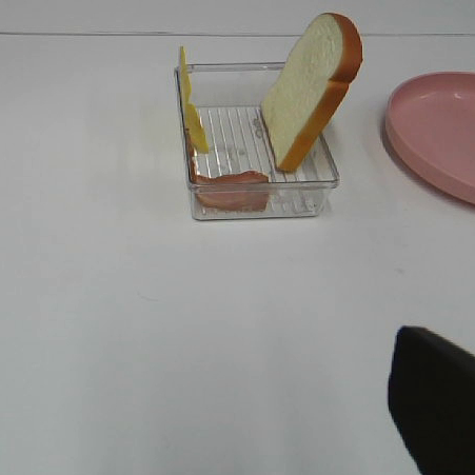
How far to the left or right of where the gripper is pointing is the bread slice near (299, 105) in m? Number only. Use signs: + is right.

+0.118

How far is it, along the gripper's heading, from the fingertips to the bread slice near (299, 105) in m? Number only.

0.401

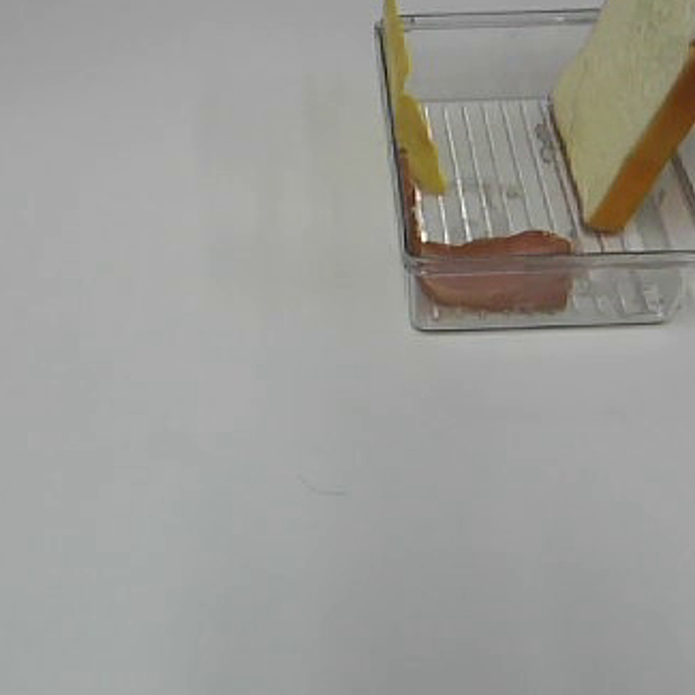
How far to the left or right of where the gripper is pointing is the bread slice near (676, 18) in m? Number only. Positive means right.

+0.141

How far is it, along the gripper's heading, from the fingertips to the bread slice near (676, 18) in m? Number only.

0.382

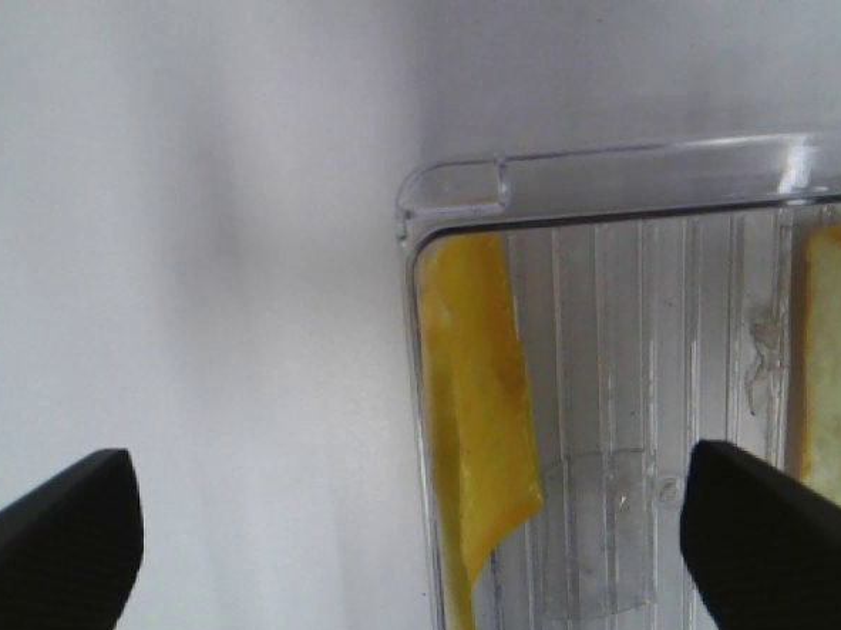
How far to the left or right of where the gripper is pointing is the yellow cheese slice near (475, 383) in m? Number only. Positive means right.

+0.015

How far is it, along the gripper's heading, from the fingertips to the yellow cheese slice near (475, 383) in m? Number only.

0.036

